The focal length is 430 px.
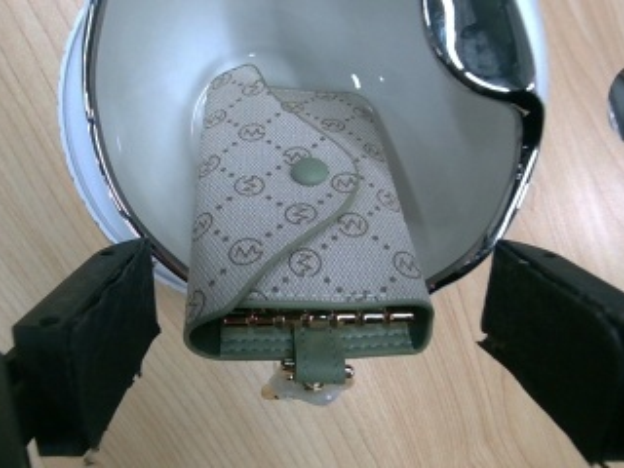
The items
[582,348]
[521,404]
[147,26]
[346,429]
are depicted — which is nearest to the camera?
[582,348]

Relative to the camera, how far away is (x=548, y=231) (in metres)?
0.264

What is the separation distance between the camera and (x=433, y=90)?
14.2 centimetres

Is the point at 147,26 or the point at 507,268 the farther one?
the point at 147,26

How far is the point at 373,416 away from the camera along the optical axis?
0.235 metres

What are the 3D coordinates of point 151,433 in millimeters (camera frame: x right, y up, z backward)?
(-77, -95, -196)

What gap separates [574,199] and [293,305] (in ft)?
0.774

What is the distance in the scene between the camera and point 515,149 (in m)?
0.119

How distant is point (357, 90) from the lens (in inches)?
6.36

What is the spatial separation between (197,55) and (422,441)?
23.3cm

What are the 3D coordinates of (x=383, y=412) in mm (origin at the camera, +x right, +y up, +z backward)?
(39, -99, -237)

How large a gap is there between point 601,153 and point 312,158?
0.240 m

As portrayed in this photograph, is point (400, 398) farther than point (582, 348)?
Yes

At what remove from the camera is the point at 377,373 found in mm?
234

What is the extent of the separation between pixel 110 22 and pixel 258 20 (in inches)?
2.66

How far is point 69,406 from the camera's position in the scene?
6.2 cm

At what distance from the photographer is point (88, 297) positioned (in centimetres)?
6.8

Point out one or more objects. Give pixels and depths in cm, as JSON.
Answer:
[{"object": "patterned key case", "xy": [299, 242], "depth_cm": 10.9}, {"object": "white bowl", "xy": [112, 88], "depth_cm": 12.1}]
